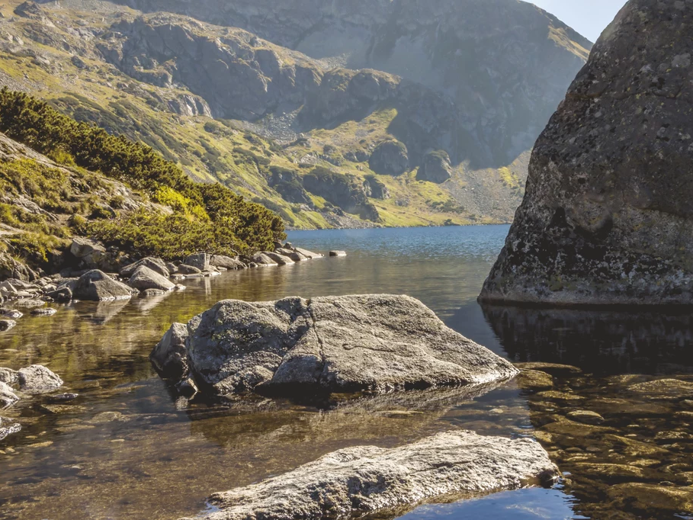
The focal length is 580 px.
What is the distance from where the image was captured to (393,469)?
24.0ft

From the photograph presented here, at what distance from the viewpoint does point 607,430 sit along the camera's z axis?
9.33m

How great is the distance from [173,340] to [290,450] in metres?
7.38

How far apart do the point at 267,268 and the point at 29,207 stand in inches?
832

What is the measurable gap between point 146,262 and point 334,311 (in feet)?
104

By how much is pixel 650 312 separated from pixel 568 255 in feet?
13.4

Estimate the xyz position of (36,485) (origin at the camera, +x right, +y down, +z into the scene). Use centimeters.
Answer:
(-418, 305, 793)

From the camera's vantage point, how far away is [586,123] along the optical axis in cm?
2571

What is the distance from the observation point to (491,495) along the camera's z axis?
7.15 m

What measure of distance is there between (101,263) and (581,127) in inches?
1315

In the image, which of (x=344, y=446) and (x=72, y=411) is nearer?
(x=344, y=446)

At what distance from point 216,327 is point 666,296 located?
18.0m

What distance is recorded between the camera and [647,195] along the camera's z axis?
22868 millimetres

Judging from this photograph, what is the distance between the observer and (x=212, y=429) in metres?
10.2

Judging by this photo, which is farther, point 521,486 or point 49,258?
point 49,258

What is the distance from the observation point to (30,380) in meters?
13.5

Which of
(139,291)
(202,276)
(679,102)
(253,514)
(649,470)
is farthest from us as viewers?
(202,276)

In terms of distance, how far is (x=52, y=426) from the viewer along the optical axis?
1056 centimetres

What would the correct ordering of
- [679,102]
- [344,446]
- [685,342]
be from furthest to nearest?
[679,102]
[685,342]
[344,446]

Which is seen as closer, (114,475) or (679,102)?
(114,475)

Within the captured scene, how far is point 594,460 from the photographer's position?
8.12 m

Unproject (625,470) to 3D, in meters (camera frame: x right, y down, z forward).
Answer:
(3.75, 2.82, 7.71)

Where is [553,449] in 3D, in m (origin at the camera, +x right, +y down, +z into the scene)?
(3.10, 2.85, 8.65)
